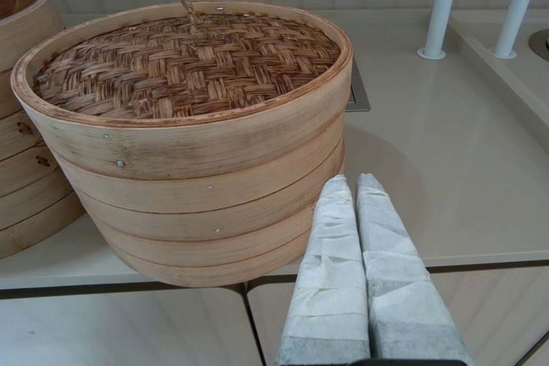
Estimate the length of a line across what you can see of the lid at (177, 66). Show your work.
Real size: about 25.9 cm
Endpoints: (34, 82), (339, 50)
Size in pixels = sqrt((339 - 34)^2 + (82 - 50)^2) = 307 px
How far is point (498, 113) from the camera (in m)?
0.568
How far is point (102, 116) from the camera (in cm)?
24.4
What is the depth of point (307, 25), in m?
0.371
